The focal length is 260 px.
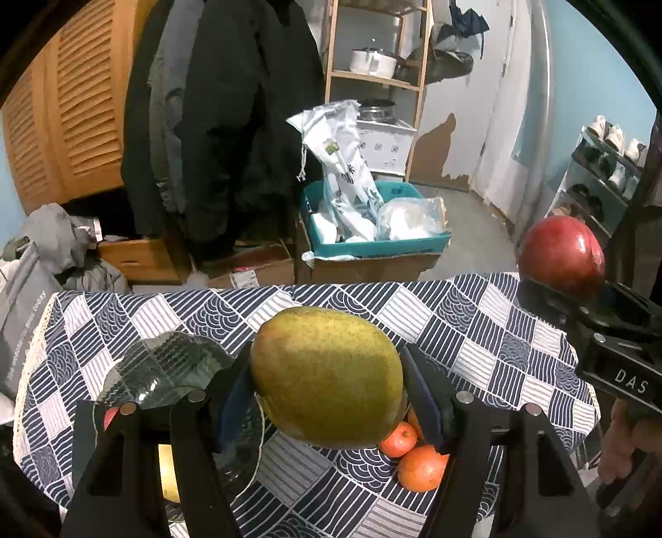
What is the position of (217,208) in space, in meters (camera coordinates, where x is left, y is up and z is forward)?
(0.255, 0.161, 0.524)

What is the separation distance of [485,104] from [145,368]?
2114 mm

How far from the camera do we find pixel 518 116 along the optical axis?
107.9 centimetres

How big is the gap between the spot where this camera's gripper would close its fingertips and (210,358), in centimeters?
25.7

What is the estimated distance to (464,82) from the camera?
43.08 inches

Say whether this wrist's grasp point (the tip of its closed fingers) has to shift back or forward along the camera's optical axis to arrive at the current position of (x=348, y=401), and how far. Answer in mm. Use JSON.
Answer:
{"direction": "back", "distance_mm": 49}

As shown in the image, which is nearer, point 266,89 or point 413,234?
point 266,89

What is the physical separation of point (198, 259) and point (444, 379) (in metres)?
0.900

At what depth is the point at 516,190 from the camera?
4.360 ft

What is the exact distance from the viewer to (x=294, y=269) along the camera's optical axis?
77.4 cm

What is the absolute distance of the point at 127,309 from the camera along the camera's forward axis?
0.325m

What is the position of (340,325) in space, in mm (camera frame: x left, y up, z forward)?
(-4, -17, 94)

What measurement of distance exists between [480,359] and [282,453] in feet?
1.098

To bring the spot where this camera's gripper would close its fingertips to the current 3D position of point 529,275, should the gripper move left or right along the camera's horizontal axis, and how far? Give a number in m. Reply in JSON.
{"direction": "right", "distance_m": 0.116}

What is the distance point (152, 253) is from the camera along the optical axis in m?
0.699

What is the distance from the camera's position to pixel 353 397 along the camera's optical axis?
0.269 feet

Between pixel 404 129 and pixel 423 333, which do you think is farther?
pixel 404 129

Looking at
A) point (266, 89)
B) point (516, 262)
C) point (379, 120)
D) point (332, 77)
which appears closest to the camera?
point (266, 89)

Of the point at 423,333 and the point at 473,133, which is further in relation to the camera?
the point at 473,133

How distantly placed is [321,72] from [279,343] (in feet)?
2.586

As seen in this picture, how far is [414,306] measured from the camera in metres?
0.401

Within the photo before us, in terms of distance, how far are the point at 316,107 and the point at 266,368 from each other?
52.5cm

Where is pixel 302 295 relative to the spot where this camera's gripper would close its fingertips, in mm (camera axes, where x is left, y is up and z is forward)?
(40, 10, 254)

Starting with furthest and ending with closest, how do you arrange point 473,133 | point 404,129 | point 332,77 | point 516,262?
point 473,133 > point 516,262 > point 404,129 > point 332,77

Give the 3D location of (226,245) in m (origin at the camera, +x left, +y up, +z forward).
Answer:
(0.350, 0.115, 0.815)

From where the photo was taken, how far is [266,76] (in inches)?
15.93

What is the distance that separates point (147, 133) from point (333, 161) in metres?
0.429
